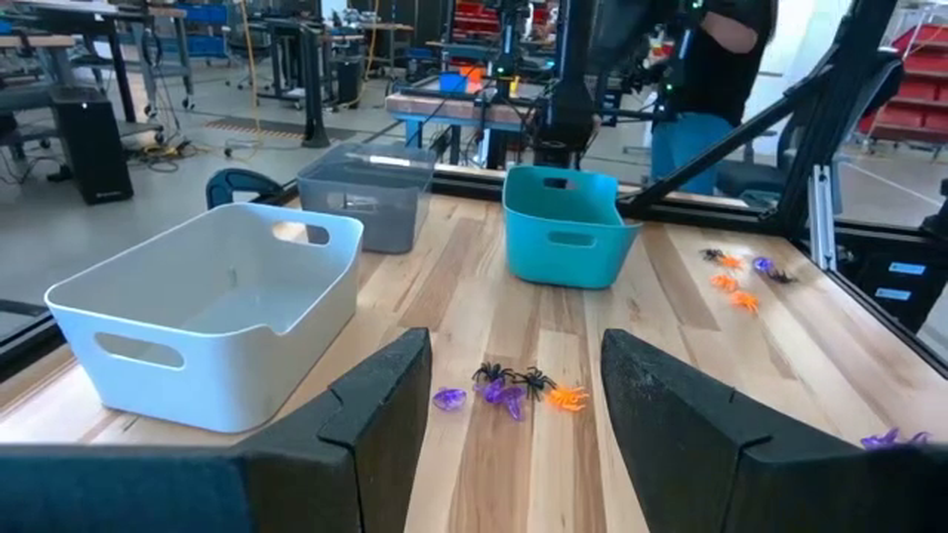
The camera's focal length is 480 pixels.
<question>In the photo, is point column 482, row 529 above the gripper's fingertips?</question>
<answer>No</answer>
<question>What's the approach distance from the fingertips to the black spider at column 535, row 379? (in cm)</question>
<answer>22.5</answer>
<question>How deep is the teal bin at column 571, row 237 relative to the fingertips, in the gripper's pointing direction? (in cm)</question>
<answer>36.9</answer>
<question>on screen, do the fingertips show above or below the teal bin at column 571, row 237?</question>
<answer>Below</answer>
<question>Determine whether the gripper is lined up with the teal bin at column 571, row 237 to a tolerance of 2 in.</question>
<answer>No</answer>
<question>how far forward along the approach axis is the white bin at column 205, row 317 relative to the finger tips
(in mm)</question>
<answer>274</answer>
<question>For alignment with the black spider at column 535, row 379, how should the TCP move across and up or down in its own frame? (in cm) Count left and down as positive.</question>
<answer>-3.4, 15.1</answer>
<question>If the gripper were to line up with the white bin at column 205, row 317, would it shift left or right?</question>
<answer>left</answer>
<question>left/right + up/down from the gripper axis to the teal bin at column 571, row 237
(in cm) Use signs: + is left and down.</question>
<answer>-8.2, 7.8</answer>
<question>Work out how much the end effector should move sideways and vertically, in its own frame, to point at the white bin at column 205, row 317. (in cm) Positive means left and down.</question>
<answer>24.5, 12.2</answer>
